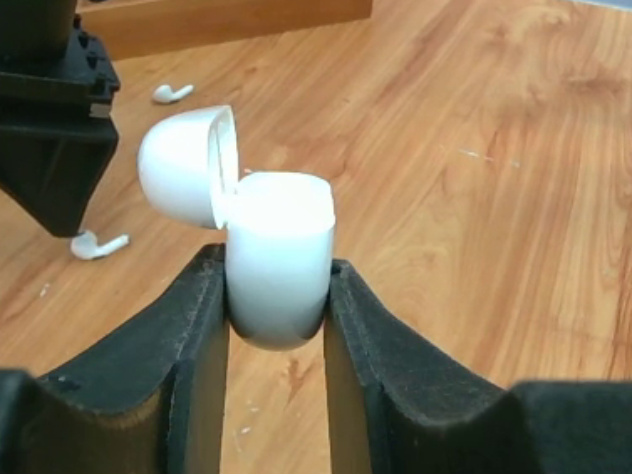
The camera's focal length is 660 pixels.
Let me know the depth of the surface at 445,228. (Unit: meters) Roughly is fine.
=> 0.40 meters
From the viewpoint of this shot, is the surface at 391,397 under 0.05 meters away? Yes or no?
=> no
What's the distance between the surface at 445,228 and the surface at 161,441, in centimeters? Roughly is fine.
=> 35 centimeters
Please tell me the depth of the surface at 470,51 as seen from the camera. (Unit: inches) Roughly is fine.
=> 22 inches
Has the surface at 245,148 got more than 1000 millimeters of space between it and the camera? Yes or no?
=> no
